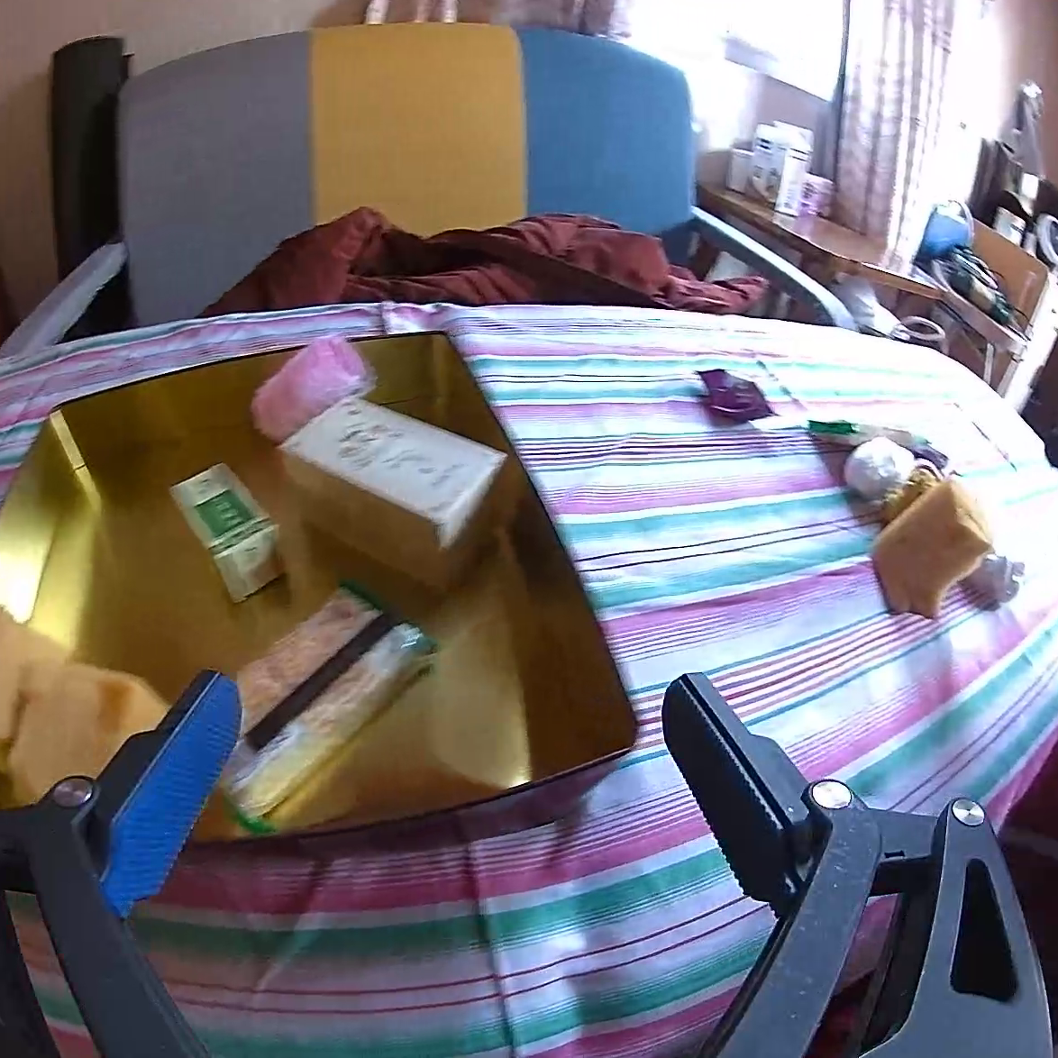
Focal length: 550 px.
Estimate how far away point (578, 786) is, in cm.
16.7
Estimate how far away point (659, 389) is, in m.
0.407
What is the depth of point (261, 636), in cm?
24.3
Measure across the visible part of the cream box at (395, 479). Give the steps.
Actual size ~ 7.2 cm
Endpoints: (358, 551), (425, 422)
Size in pixels = sqrt((425 - 358)**2 + (551 - 422)**2) = 145 px
